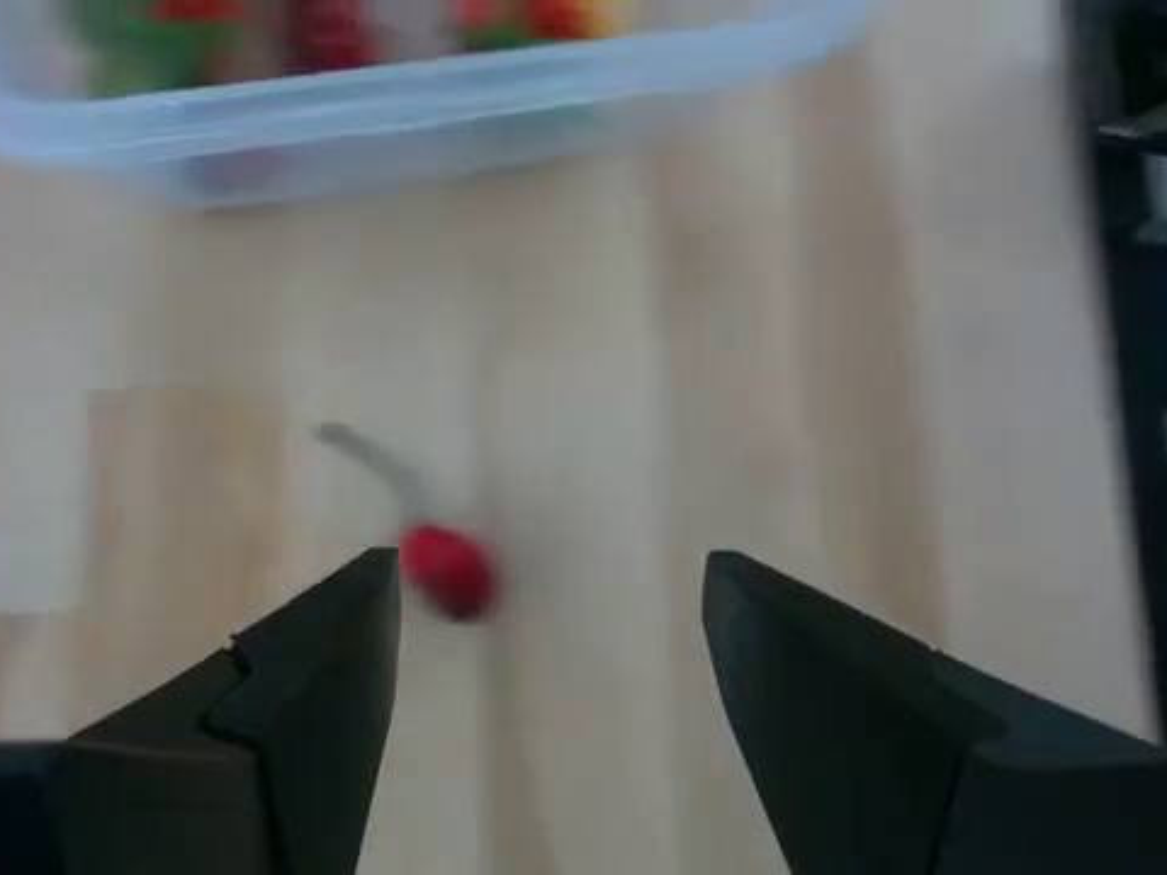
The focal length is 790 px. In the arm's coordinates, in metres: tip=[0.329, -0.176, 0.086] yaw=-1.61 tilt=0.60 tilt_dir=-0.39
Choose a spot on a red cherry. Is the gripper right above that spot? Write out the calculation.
Red cherry: pixel (446, 567)
Going straight down, the gripper lands at: (465, 594)
Gap right in the image ≈ -0.004 m
Gap up in the image ≈ 0.006 m
Image right, in the arm's axes = (cos(yaw), sin(yaw)) = (cos(-1.61), sin(-1.61)) = (-0.039, -0.999)
Image up, in the arm's axes = (-sin(yaw), cos(yaw)) = (0.999, -0.039)
Move = gap right · image right + gap up · image up = -0.004 · (-0.039, -0.999) + 0.006 · (0.999, -0.039) = (0.006, 0.004) m
Target = tip + move = (0.329, -0.176) + (0.006, 0.004) = (0.335, -0.172) m
Distance to move = √(0.006² + 0.004²) = 0.007 m
Lined up (within 0.02 m)? 0.007 < 0.02, so yes
